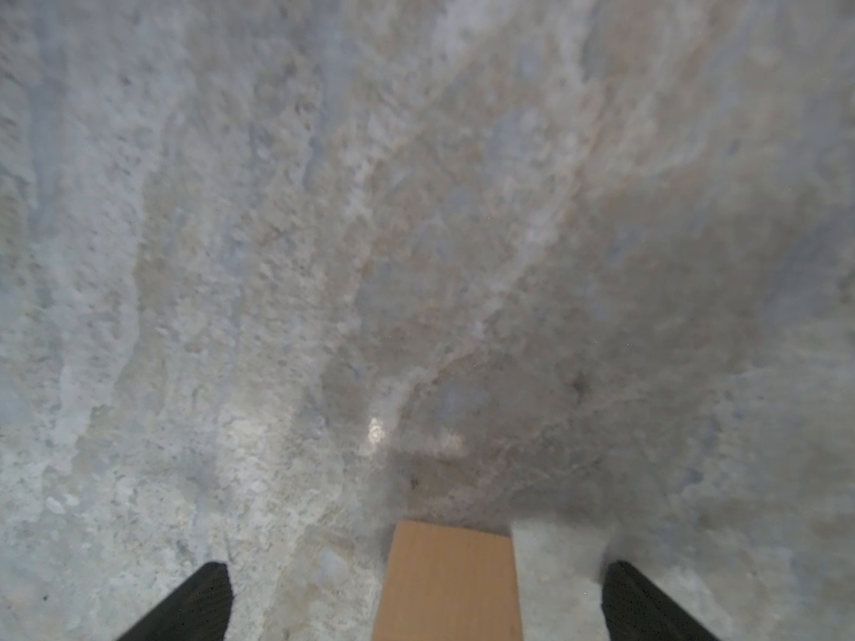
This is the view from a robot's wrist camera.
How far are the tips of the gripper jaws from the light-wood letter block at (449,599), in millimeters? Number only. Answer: 15
